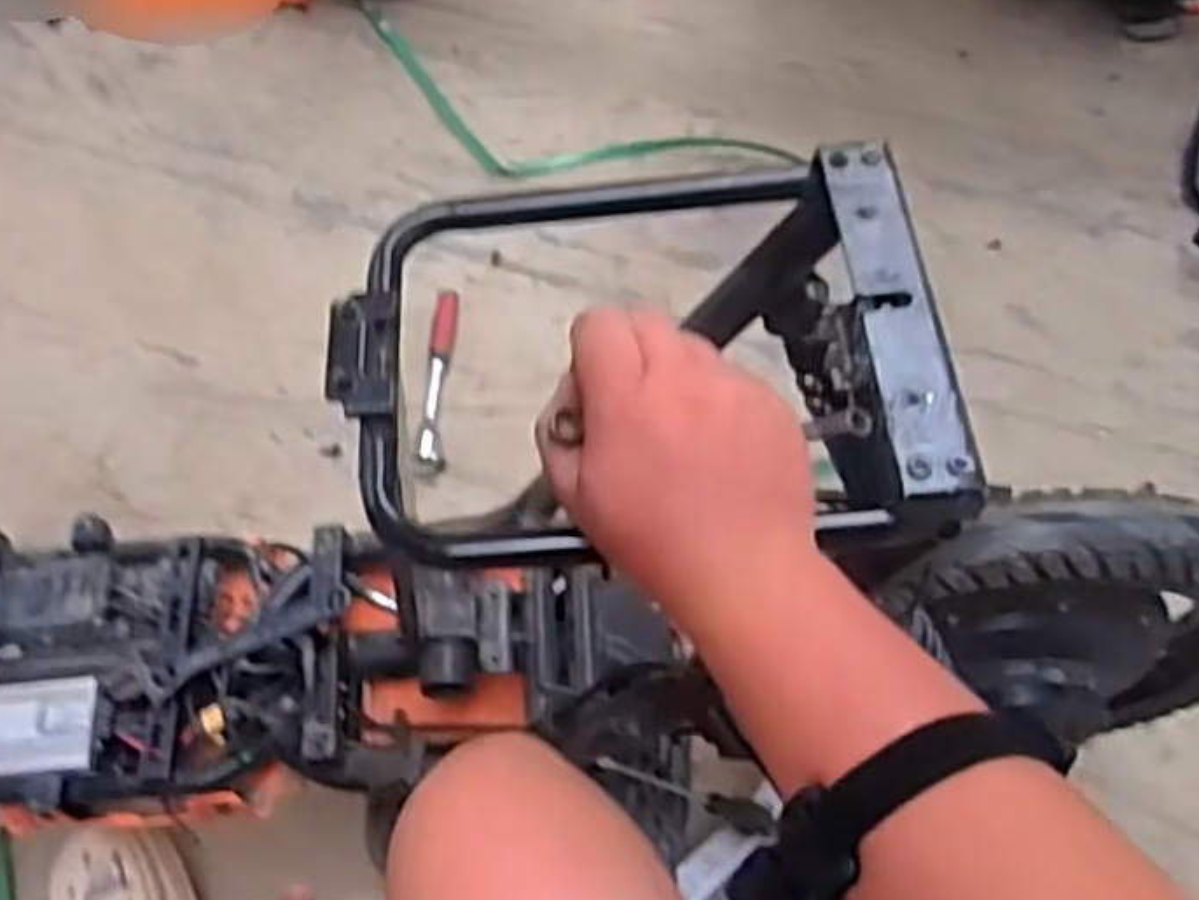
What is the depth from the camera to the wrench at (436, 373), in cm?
130.1
